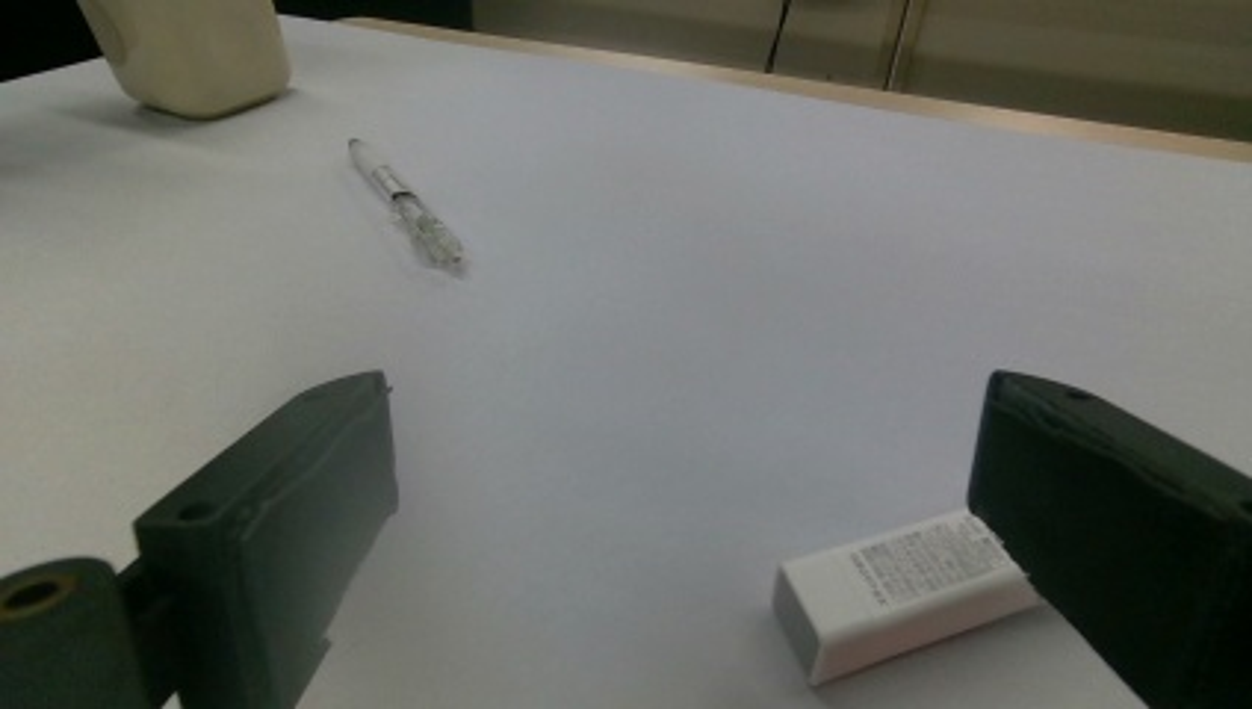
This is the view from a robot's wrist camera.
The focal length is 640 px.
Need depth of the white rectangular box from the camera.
approximately 12.7 centimeters
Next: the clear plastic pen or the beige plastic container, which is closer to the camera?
the clear plastic pen
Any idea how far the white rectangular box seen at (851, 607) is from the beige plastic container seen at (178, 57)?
approximately 43.7 centimeters
